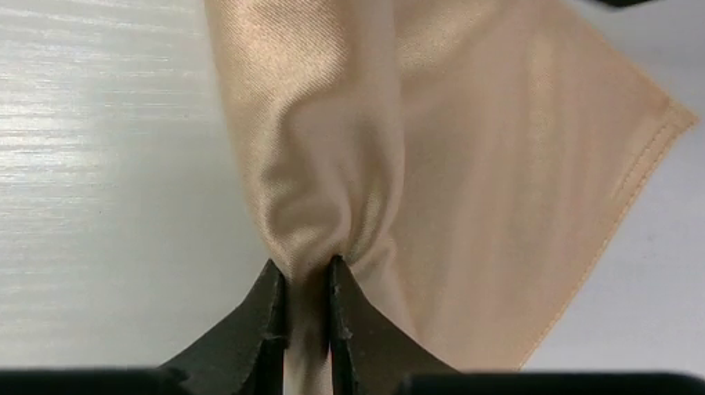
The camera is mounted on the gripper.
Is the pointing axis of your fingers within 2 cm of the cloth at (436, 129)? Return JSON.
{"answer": false}

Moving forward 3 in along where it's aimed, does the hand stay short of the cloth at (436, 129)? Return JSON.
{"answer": false}

